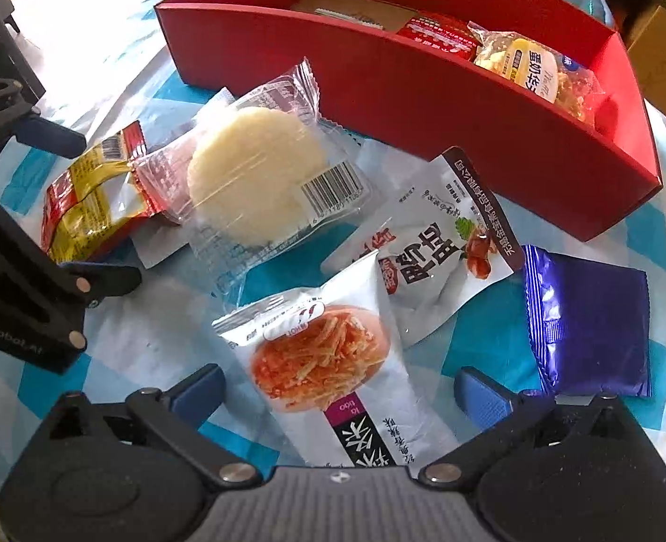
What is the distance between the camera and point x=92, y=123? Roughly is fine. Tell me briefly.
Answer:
The z-distance from the camera to point x=92, y=123 is 196 millimeters.
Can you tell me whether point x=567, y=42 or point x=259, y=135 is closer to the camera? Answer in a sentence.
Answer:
Measured from the camera, the closer of point x=567, y=42 and point x=259, y=135 is point x=259, y=135.
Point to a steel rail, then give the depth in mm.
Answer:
I don't see the steel rail anywhere in the frame.
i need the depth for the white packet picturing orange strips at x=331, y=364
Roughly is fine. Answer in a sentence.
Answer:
The camera depth at the white packet picturing orange strips at x=331, y=364 is 121 millimeters.
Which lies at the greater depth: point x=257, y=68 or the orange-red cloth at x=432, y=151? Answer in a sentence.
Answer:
I don't see the orange-red cloth anywhere in the frame.
